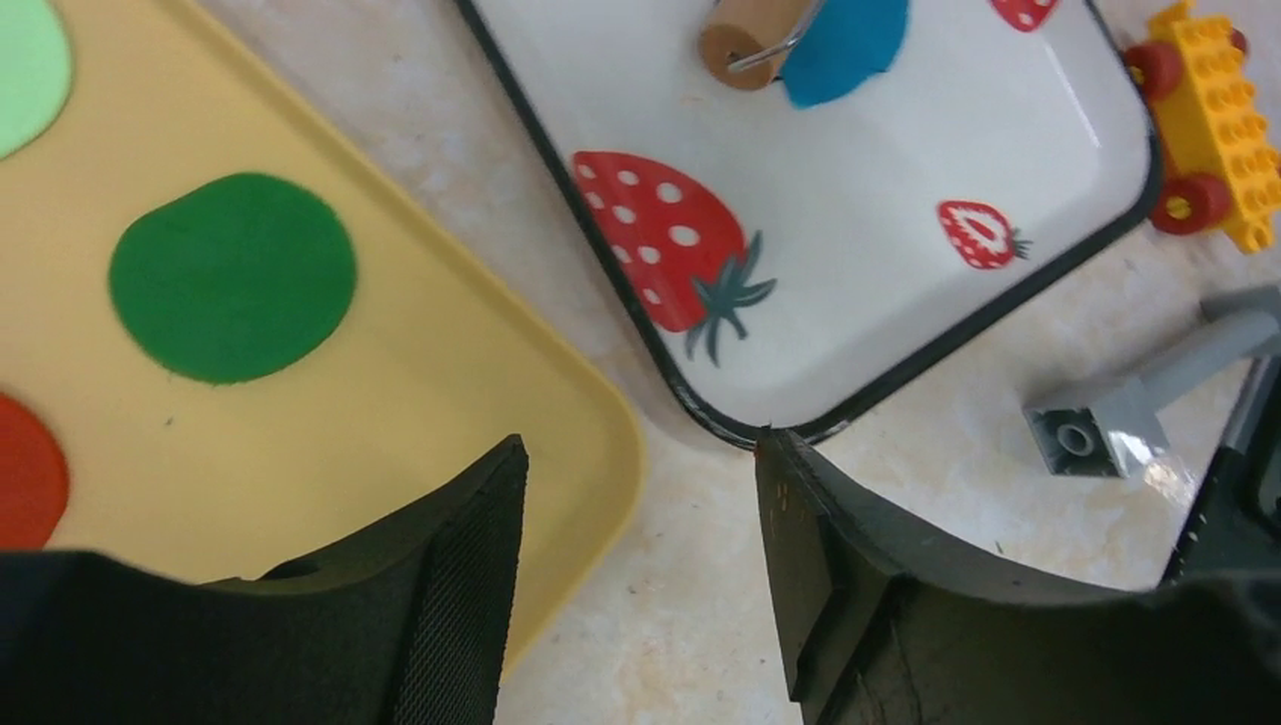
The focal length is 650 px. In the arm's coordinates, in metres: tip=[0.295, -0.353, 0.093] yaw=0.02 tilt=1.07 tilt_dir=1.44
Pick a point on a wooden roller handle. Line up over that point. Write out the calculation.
Wooden roller handle: at (754, 37)
Spot straight below the gripper: (595, 459)
Offset right in the image: about 0.044 m
Offset up in the image: about 0.137 m
Image right, in the arm's axes = (cos(yaw), sin(yaw)) = (cos(0.02), sin(0.02)) = (1.000, 0.020)
Image up, in the arm's axes = (-sin(yaw), cos(yaw)) = (-0.020, 1.000)
Move = offset right * image right + offset up * image up = 0.044 * (1.000, 0.020) + 0.137 * (-0.020, 1.000) = (0.041, 0.138) m
Goal = tip + move = (0.295, -0.353) + (0.041, 0.138) = (0.336, -0.215) m
Length of the move = sqrt(0.041^2 + 0.138^2) = 0.144 m
Lined up to begin with (within 0.02 m)? 0.144 >= 0.02, so no
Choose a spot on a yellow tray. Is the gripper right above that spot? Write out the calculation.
Yellow tray: at (228, 475)
Spot straight below the gripper: (595, 459)
Offset right in the image: about -0.108 m
Offset up in the image: about -0.006 m
Image right, in the arm's axes = (cos(yaw), sin(yaw)) = (cos(0.02), sin(0.02)) = (1.000, 0.020)
Image up, in the arm's axes = (-sin(yaw), cos(yaw)) = (-0.020, 1.000)
Move = offset right * image right + offset up * image up = -0.108 * (1.000, 0.020) + (-0.006) * (-0.020, 1.000) = (-0.108, -0.008) m
Goal = tip + move = (0.295, -0.353) + (-0.108, -0.008) = (0.187, -0.361) m
Length of the move = sqrt((-0.108)^2 + (-0.008)^2) = 0.108 m
Lined up (within 0.02 m)? 0.108 >= 0.02, so no
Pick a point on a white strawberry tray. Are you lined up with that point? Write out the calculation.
White strawberry tray: at (864, 219)
Spot straight below the gripper: (595, 459)
Offset right in the image: about 0.107 m
Offset up in the image: about 0.096 m
Image right, in the arm's axes = (cos(yaw), sin(yaw)) = (cos(0.02), sin(0.02)) = (1.000, 0.020)
Image up, in the arm's axes = (-sin(yaw), cos(yaw)) = (-0.020, 1.000)
Move = offset right * image right + offset up * image up = 0.107 * (1.000, 0.020) + 0.096 * (-0.020, 1.000) = (0.105, 0.098) m
Goal = tip + move = (0.295, -0.353) + (0.105, 0.098) = (0.400, -0.255) m
Length of the move = sqrt(0.105^2 + 0.098^2) = 0.144 m
Lined up (within 0.02 m)? 0.144 >= 0.02, so no
